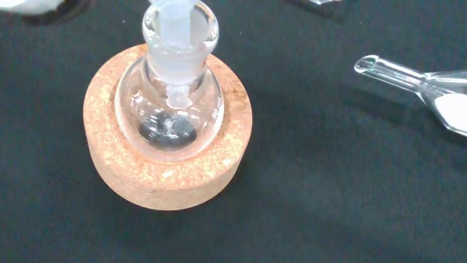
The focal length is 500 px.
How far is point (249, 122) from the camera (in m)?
0.237
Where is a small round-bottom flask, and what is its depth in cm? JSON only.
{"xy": [168, 96], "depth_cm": 21.1}
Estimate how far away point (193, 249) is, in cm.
24.1
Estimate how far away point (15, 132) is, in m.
0.251
